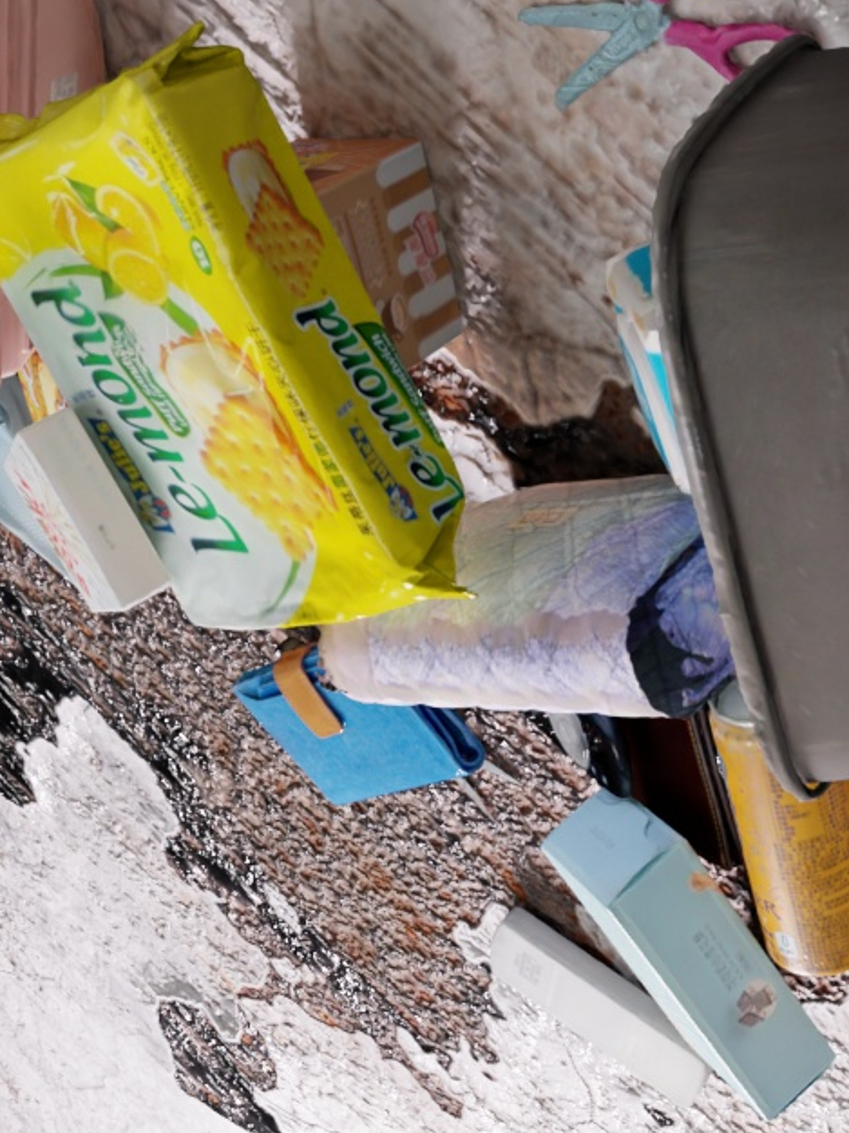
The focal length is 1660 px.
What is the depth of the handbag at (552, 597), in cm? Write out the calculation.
Edge pixels: (320, 632), (717, 597)
True size parallel to the image plane ≈ 17.2 cm
Size in the image = √((717 - 320)² + (632 - 597)²) = 399 px
Distance from the camera = focal length · true size / size in the image = 1660 · 17.2 / 399 = 71.6 cm
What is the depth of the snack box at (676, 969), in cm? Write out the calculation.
Edge pixels: (581, 803), (798, 1096)
True size parallel to the image plane ≈ 17.9 cm
Size in the image = √((798 - 581)² + (1096 - 803)²) = 365 px
Distance from the camera = focal length · true size / size in the image = 1660 · 17.9 / 365 = 81.4 cm
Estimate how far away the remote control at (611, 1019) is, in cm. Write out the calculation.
Edge pixels: (494, 932), (705, 1079)
True size parallel to the image plane ≈ 15.0 cm
Size in the image = √((705 - 494)² + (1079 - 932)²) = 257 px
Distance from the camera = focal length · true size / size in the image = 1660 · 15.0 / 257 = 96.9 cm
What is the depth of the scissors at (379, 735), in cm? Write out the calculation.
Edge pixels: (244, 674), (466, 777)
True size parallel to the image plane ≈ 14.0 cm
Size in the image = √((466 - 244)² + (777 - 674)²) = 245 px
Distance from the camera = focal length · true size / size in the image = 1660 · 14.0 / 245 = 94.9 cm
